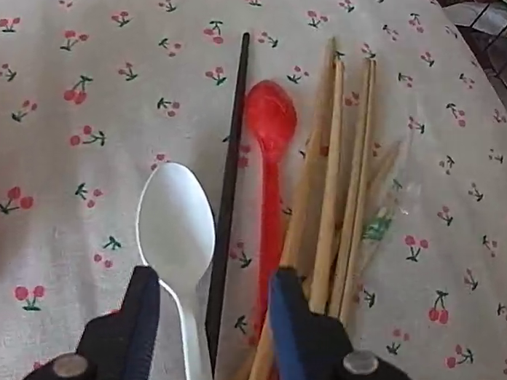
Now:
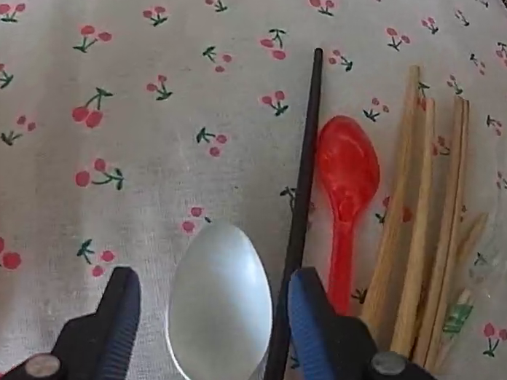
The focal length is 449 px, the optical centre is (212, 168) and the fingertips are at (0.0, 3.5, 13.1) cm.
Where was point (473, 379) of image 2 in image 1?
[400, 281]
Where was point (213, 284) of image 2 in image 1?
[173, 204]
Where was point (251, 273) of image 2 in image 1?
[200, 195]
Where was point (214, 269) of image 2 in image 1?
[173, 193]
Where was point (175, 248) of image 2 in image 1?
[146, 184]
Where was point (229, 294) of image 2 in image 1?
[185, 210]
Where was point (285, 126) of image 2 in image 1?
[225, 92]
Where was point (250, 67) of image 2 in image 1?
[196, 51]
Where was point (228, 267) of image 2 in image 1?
[183, 191]
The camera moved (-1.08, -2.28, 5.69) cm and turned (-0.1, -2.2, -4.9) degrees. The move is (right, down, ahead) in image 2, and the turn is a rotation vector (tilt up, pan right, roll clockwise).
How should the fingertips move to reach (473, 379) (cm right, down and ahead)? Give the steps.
Match in image 1: (400, 281)
Lens distortion: too large to triangulate
Depth by eye ≈ 14.5 cm
Right of the camera ≈ 10.6 cm
Down from the camera ≈ 8.6 cm
From the fingertips = (right, down, depth) − fingertips = (10.6, 8.6, 14.5) − (0.0, 3.5, 13.1) = (10.6, 5.1, 1.4) cm
Between the fingers? no
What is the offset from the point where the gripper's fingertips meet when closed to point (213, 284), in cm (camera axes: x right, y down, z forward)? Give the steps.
Match in image 1: (173, 204)
Lens distortion: small
With the camera's turn undone = (173, 204) rotated by (0.1, 2.2, 4.9) degrees = (187, 200)
Parallax in y = 200 − 284 = -84 px
Pixels from centre = 200 − 168 = 32 px
Depth = (focal length × move down − pixels from centre × move ahead) / parallax = (449 × (-2.28) − 32 × 5.69) / (-84) = (-1023.72 − 182.08) / (-84) = -1205.8 / (-84) = 14.4 cm
Right of the camera = (x − centre x) × depth / focal length = (213 − 212) × 14.4 / 449 = 0.0 cm
Down from the camera = (y − centre y) × depth / focal length = (284 − 168) × 14.4 / 449 = 3.7 cm
From the fingertips = (right, down, depth) − fingertips = (0.0, 3.7, 14.4) − (0.0, 3.5, 13.1) = (0.0, 0.2, 1.3) cm
Between the fingers? maybe
